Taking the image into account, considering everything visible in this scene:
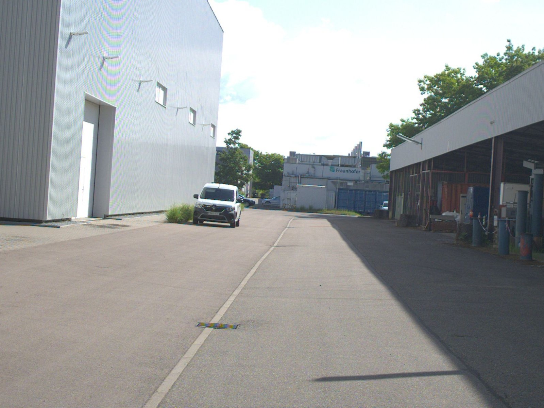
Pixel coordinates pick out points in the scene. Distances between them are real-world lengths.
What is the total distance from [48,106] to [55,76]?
93 centimetres

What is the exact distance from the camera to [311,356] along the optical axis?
1138 cm

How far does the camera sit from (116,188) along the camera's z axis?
46.0 m

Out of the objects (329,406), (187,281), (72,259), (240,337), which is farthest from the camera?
(72,259)

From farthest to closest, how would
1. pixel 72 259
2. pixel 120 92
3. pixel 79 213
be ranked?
1. pixel 120 92
2. pixel 79 213
3. pixel 72 259

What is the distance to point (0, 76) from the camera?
3508cm

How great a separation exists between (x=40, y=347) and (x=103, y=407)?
2636mm

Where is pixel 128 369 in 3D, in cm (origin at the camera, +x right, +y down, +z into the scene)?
(-125, 143, 1011)

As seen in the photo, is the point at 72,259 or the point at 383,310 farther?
the point at 72,259

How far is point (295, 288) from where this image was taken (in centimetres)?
1947

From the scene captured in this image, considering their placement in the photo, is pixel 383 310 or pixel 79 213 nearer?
pixel 383 310

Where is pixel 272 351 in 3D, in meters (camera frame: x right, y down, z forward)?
(0.01, 1.47, 11.69)

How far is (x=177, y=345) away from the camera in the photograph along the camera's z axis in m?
11.8

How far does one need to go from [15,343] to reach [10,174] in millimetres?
25131

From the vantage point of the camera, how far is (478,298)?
18.5m

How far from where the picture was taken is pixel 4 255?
21.1 meters

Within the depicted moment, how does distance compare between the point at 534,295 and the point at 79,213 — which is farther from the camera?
the point at 79,213

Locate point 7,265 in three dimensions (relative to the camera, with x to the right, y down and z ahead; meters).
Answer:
(-4.26, 0.99, 18.77)

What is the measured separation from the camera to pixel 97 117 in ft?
143

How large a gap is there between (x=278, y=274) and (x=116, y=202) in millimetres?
24093

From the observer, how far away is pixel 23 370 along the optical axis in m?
9.34

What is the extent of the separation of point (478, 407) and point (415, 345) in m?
3.59

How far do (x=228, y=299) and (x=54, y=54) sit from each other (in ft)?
64.7
